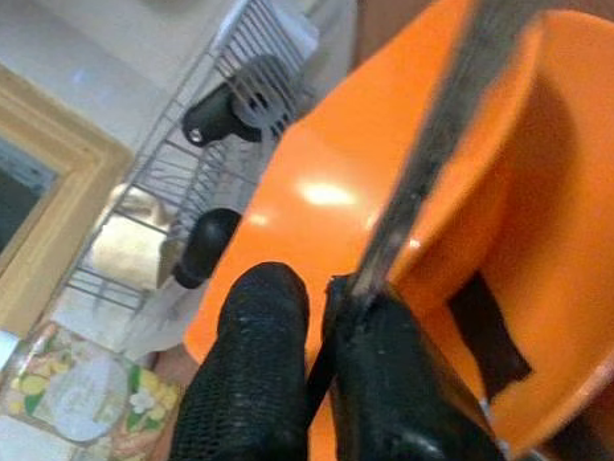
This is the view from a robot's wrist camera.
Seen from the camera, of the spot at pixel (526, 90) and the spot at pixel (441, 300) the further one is the spot at pixel (441, 300).
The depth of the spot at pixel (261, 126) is 20.6 inches.
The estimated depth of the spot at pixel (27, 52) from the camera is 28.7 inches.
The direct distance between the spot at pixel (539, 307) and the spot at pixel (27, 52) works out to 30.4 inches.
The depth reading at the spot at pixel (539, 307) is 7.0 inches.
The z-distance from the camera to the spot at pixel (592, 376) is 5.6 inches.
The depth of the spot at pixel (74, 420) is 15.2 inches.
